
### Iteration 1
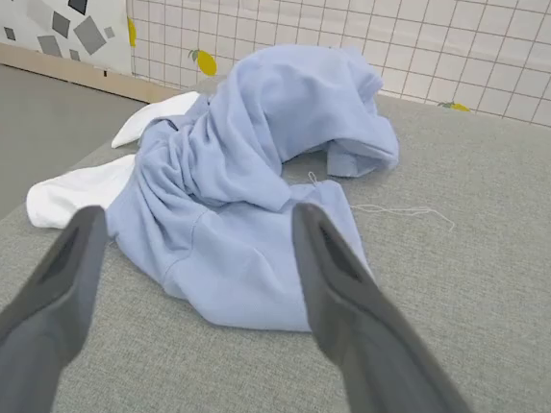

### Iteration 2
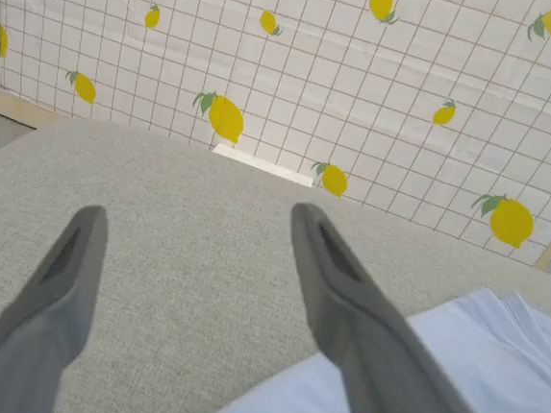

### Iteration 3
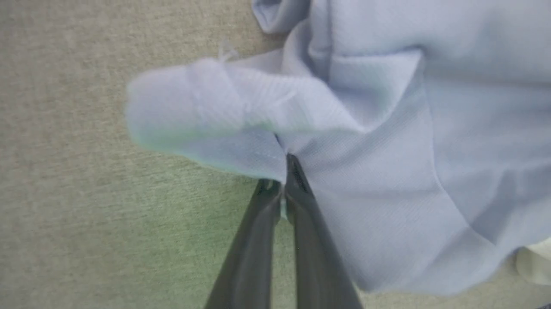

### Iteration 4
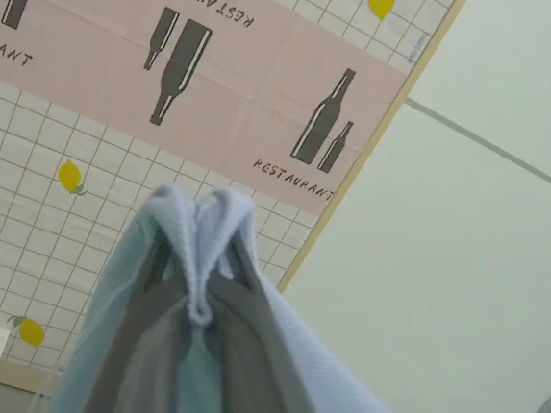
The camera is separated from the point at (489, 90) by 1171 mm.
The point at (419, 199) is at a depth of 1245 mm.
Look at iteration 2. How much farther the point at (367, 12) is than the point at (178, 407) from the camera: 628 mm.
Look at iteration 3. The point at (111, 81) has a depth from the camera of 85 mm.
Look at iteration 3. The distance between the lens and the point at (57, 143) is 83 mm.
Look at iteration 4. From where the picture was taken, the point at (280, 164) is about 881 mm away.
